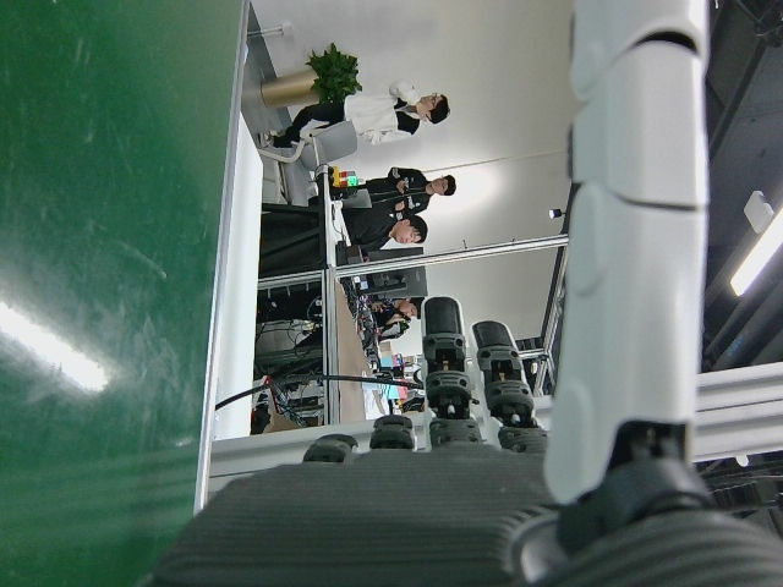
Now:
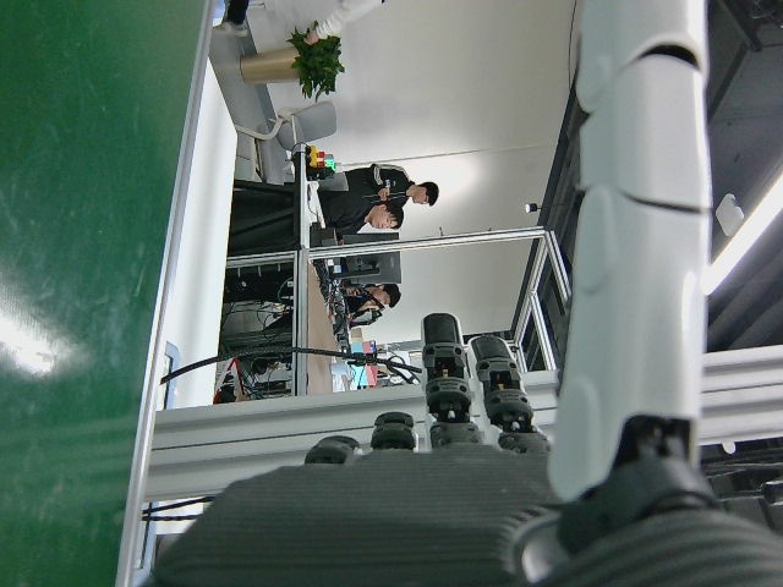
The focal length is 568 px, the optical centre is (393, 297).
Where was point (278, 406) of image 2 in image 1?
[316, 435]
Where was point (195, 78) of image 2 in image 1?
[230, 140]
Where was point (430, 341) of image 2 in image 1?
moved
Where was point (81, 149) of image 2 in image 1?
[145, 230]
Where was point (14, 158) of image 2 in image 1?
[98, 251]
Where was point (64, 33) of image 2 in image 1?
[128, 134]
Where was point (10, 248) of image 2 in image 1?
[99, 326]
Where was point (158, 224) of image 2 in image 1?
[206, 280]
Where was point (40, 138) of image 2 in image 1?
[116, 229]
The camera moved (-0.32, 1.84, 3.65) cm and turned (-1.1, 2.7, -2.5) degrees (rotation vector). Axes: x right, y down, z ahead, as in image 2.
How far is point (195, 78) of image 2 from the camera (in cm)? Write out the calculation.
Same point in image 1: (230, 140)
Lens distortion: small
With the camera's turn undone = (230, 140) rotated by (1.1, -2.7, 2.5) degrees = (207, 118)
Disparity in y = 118 - 78 = 40 px
Pixels from centre = 118 - 297 = -179 px
Depth = (focal length * move down - pixels from centre * move ahead) / disparity = (568 * 1.84 - (-179) * 3.65) / 40 = (1045.12 - (-653.35)) / 40 = 1698.47 / 40 = 42.5 cm
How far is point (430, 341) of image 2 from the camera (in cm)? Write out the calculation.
Same point in image 1: it moved, so can't triangulate
Depth by eye: about 24.5 cm
